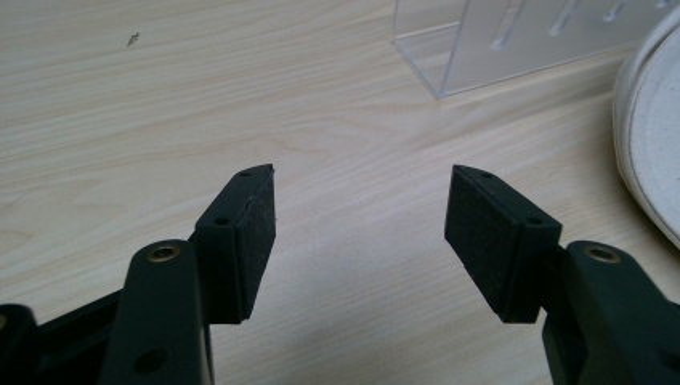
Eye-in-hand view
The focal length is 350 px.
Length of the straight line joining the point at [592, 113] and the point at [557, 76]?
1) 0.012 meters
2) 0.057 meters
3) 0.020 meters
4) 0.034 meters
4
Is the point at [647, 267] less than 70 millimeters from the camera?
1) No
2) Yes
1
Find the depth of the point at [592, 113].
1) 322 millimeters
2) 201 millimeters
2
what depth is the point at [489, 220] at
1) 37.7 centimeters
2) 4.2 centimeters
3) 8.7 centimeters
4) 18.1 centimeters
3
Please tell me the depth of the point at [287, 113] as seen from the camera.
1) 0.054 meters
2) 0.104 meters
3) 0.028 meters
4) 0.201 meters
4
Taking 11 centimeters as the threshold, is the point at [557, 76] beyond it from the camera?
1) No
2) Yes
2
